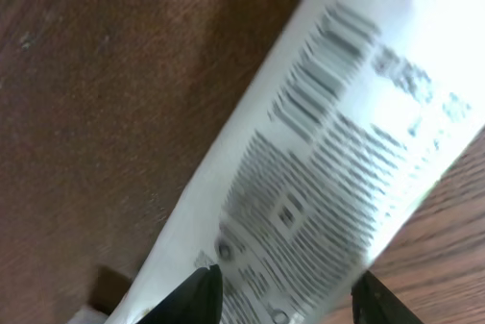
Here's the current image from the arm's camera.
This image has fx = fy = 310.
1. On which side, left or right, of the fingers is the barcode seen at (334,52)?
right
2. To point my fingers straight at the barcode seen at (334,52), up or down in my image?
up
